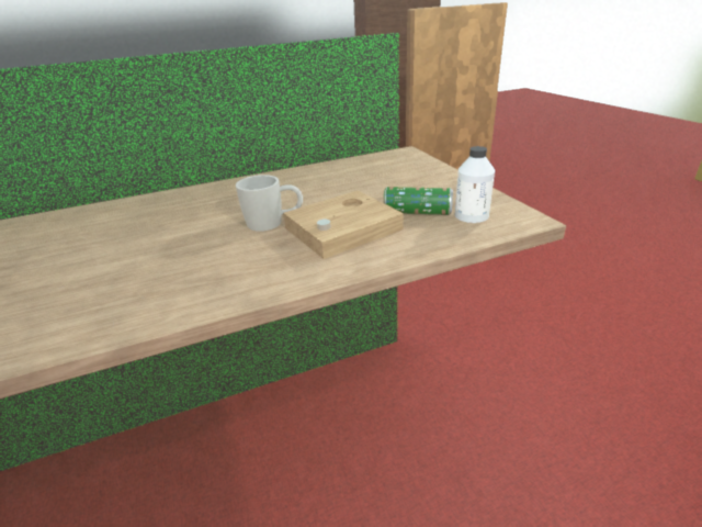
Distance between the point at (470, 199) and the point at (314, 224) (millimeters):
294 mm
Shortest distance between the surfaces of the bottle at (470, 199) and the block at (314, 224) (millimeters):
116 mm
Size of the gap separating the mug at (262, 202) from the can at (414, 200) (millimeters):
159 mm
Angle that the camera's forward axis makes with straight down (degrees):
59°
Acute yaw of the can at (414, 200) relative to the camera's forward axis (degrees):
77°
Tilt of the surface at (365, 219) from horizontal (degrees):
1°
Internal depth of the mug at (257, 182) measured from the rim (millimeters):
85 mm
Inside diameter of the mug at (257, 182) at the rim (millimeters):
72 mm
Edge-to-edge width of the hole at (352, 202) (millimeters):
41 mm
